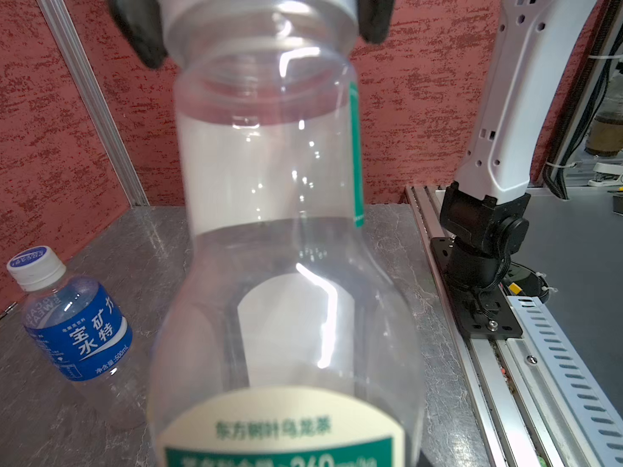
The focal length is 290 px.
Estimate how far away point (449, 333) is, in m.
0.382
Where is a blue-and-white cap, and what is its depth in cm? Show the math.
Location: (34, 264)
Opposite edges: (23, 251), (49, 285)
Apparent size = sqrt((49 - 23)^2 + (285 - 251)^2) = 43 px
True size ≈ 3.4 cm
Depth = focal length * true size / apparent size = 290 * 3.4 / 43 = 22.9 cm
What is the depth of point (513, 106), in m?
0.267
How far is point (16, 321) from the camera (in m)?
0.475
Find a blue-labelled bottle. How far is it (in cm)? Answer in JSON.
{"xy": [80, 334], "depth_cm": 24.5}
